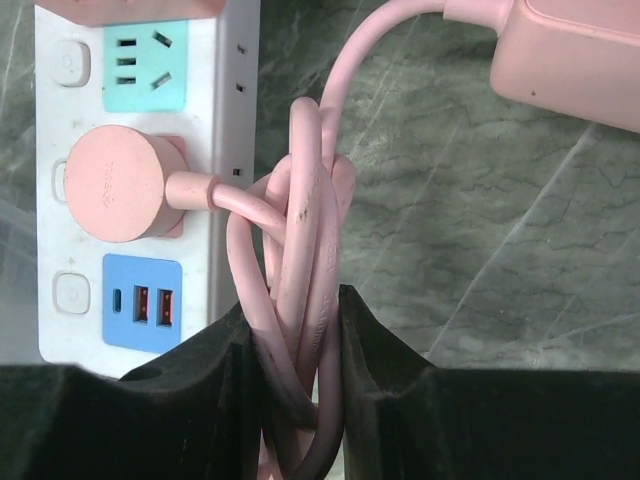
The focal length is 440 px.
**Would you say the spot at [550, 149] lies more than 25 cm from where the camera is? Reply YES or NO.**
NO

**Which one is farther, camera-wise: the spot at [568, 268] or the spot at [277, 344]?**
the spot at [568, 268]

**Quick one: depth of the spot at [292, 227]?**
about 10.7 cm

**Which of the spot at [515, 141] or the spot at [332, 186] is the shorter distance from the camera?**
the spot at [332, 186]

**Check whether the distance from the camera to the spot at [420, 295] exceeds 9 cm. Reply YES or NO.**
YES

